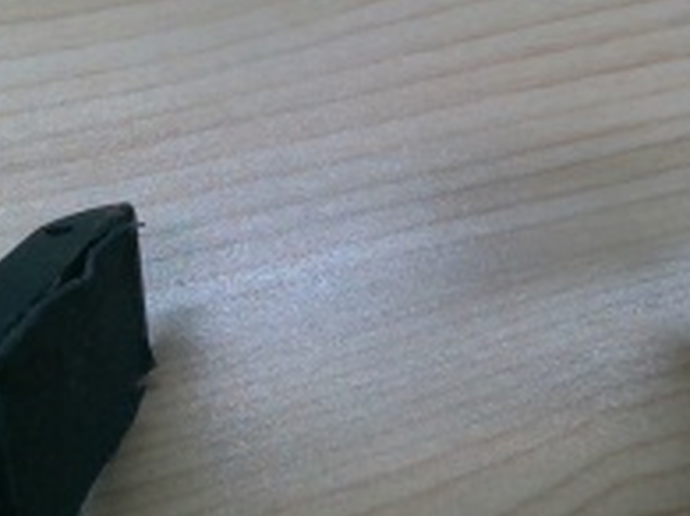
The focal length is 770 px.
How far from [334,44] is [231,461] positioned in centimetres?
6.9

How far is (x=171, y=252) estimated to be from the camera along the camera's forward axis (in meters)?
0.112

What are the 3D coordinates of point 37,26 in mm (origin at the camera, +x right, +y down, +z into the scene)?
(-53, -40, 130)

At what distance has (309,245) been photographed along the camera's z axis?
11.2 centimetres

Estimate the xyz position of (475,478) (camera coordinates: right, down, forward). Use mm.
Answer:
(16, 28, 98)

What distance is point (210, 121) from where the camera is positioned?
12.1 centimetres

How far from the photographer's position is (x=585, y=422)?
10.0cm

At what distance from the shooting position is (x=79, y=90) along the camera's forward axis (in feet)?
0.407

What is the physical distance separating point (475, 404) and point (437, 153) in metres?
0.039

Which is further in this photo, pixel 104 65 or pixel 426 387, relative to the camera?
pixel 104 65

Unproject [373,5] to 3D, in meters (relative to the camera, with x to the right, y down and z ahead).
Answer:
(0.005, -0.044, 0.130)

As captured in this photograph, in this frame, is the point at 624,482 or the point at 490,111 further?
the point at 490,111

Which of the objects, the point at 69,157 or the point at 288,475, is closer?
the point at 288,475

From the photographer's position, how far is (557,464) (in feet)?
0.322

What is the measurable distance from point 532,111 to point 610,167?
0.015m

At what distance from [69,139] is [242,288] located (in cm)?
3.8

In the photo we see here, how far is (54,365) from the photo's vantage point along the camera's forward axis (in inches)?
2.76

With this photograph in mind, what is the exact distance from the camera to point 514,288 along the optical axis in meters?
0.108

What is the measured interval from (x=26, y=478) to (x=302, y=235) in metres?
0.055

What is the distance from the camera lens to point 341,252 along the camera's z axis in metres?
0.111
